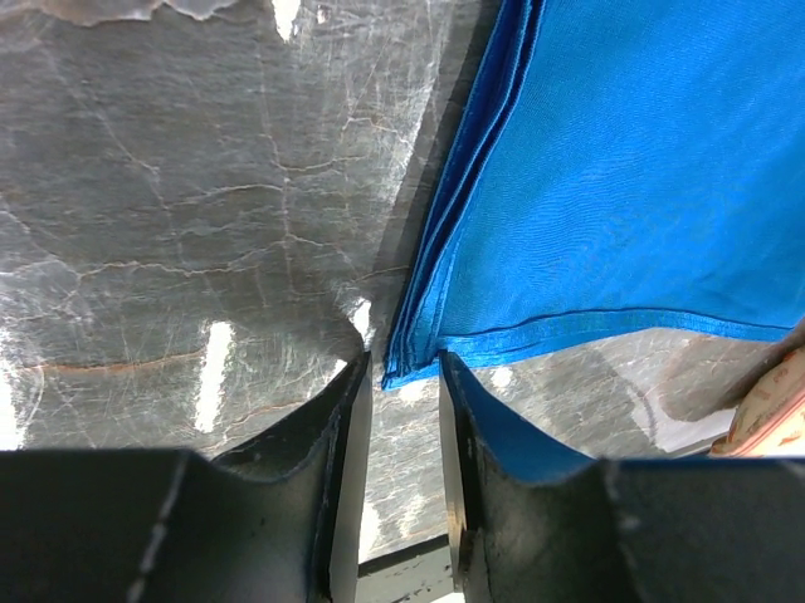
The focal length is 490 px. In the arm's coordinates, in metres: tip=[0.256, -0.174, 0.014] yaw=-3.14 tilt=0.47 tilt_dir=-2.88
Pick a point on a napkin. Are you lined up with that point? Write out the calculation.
Napkin: pixel (604, 189)
Where the gripper would land: (401, 360)
Error right in the picture: about 0.069 m
Error up in the picture: about 0.040 m
Picture right, in the arm's axes = (cos(yaw), sin(yaw)) = (cos(-3.14), sin(-3.14)) = (-1.000, -0.002)
Picture up, in the arm's axes = (-sin(yaw), cos(yaw)) = (0.002, -1.000)
Move = error right * picture right + error up * picture up = 0.069 * (-1.000, -0.002) + 0.040 * (0.002, -1.000) = (-0.069, -0.040) m
Goal = tip + move = (0.256, -0.174) + (-0.069, -0.040) = (0.187, -0.214) m
Length of the move = sqrt((-0.069)^2 + (-0.040)^2) = 0.080 m
Lined up (within 0.02 m)? 0.080 >= 0.02, so no
